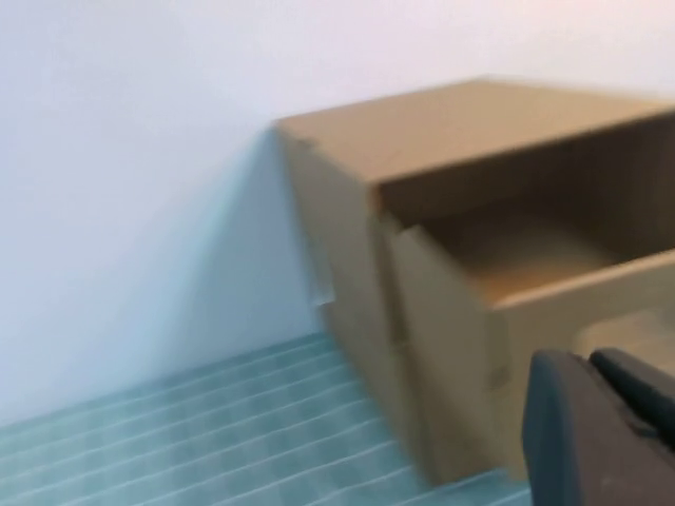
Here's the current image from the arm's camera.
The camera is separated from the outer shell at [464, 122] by 55.5 cm.
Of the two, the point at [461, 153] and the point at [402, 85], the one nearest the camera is the point at [461, 153].
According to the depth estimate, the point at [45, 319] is 73.0 cm from the camera.
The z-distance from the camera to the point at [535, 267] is 55.4 cm.
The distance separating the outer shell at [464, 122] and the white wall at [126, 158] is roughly 35.8 cm.
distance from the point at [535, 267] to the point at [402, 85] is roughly 28.7 cm
